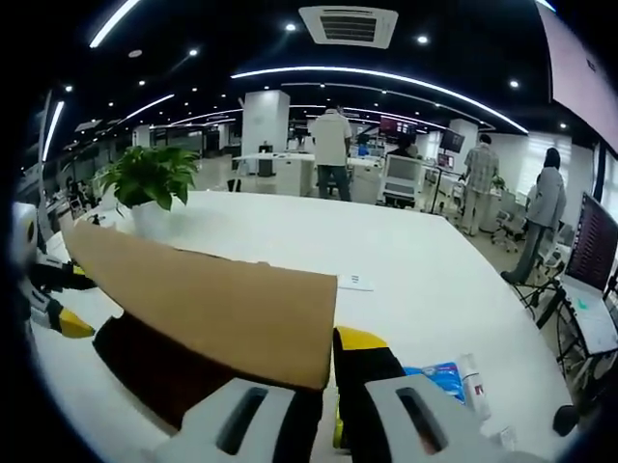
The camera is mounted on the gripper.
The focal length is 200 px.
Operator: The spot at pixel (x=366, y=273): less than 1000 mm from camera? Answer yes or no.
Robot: yes
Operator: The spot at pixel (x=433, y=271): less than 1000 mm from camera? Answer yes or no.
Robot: yes
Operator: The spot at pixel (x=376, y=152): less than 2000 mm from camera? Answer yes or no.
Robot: no
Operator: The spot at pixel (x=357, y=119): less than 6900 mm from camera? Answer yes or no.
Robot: yes
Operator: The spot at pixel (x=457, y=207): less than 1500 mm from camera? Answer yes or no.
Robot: no
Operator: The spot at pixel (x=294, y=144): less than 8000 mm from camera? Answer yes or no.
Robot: yes
